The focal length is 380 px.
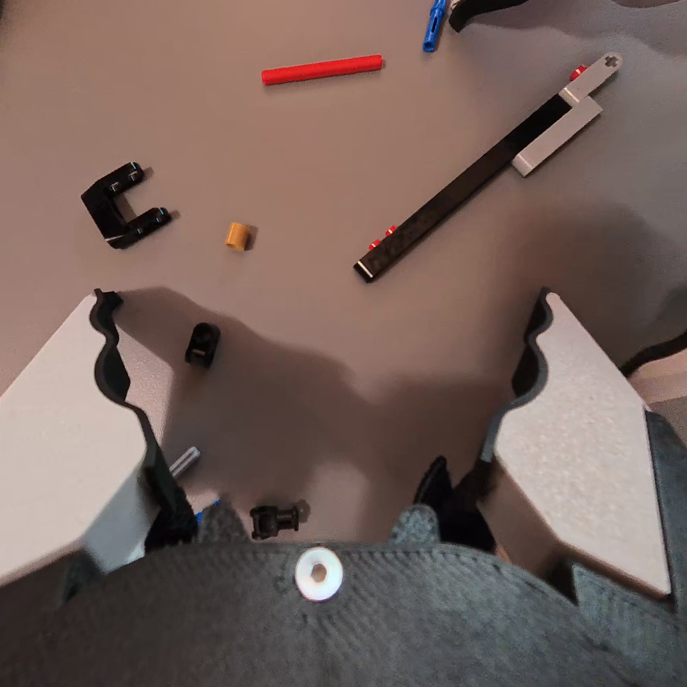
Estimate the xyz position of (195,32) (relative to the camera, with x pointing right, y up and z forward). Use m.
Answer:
(-0.060, 0.127, 0.139)

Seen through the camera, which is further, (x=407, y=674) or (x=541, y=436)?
(x=541, y=436)

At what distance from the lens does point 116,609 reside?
4.7 cm

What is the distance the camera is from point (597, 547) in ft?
0.199

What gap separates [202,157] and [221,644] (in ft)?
0.482

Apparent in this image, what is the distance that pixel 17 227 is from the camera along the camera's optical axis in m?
0.132

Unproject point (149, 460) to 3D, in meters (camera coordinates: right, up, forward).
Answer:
(-0.035, -0.021, 0.068)

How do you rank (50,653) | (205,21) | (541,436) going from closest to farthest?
(50,653)
(541,436)
(205,21)

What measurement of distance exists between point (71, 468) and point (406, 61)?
0.173m

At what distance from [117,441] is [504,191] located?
0.149m

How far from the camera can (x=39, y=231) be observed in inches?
5.23

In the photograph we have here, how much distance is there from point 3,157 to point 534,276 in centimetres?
20.8

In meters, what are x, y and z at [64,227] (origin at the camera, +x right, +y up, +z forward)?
(-0.106, 0.045, 0.133)

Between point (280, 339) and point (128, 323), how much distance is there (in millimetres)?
56

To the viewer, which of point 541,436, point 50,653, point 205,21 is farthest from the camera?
point 205,21

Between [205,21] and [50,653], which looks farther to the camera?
[205,21]

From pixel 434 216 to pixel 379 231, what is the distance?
2.1cm

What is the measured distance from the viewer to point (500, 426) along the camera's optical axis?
3.05 inches

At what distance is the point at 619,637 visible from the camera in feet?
0.172

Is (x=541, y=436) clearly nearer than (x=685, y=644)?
No

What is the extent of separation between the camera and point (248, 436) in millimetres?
135

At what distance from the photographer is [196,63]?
139 millimetres

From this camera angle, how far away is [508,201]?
0.143m
